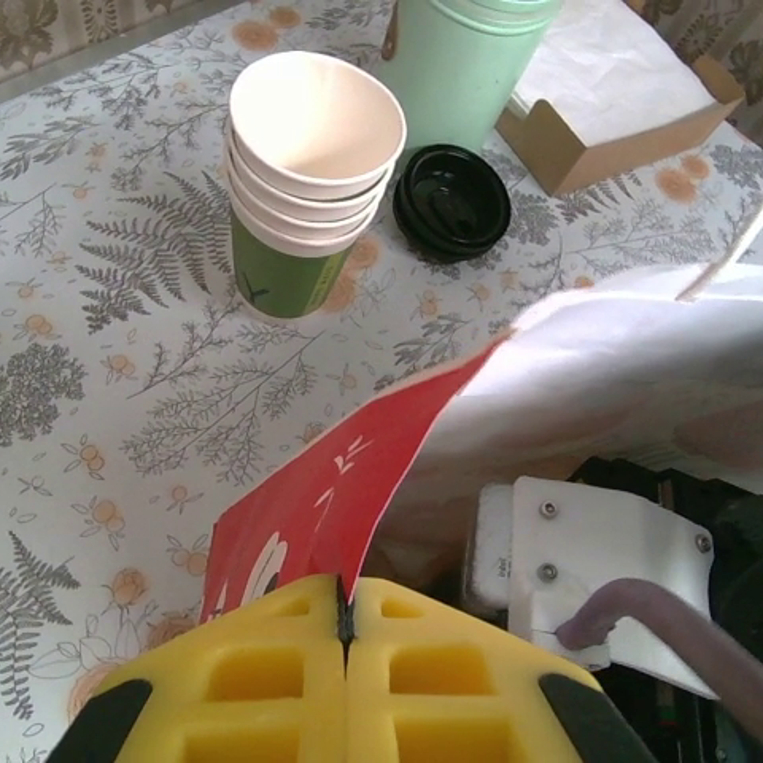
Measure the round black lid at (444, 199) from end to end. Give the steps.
Real size ~ 8.8 cm
Edge pixels: (409, 164), (492, 247)
Size in the image = sqrt((492 - 409)**2 + (247 - 164)**2) = 117 px
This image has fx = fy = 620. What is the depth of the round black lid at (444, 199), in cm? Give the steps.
Depth = focal length * real size / size in the image = 620 * 8.8 / 117 = 46.6 cm
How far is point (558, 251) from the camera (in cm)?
50.9
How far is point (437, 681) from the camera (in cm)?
7.2
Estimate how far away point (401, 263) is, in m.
0.472
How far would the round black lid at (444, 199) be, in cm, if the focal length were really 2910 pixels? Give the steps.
Depth = focal length * real size / size in the image = 2910 * 8.8 / 117 = 218.9 cm
